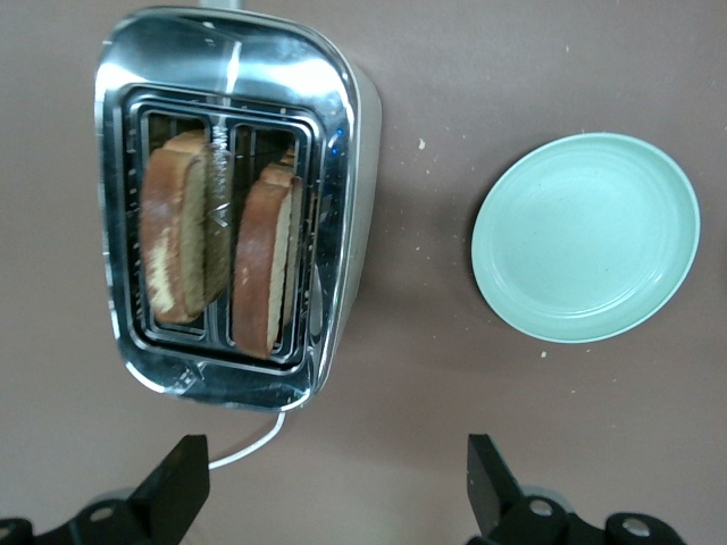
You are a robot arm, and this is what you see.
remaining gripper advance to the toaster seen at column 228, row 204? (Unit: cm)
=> 10.5 cm
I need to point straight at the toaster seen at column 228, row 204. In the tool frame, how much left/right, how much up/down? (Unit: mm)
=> Left: 72 mm, up: 96 mm
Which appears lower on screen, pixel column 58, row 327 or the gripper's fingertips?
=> The gripper's fingertips
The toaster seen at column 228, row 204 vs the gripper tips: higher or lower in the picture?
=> Higher
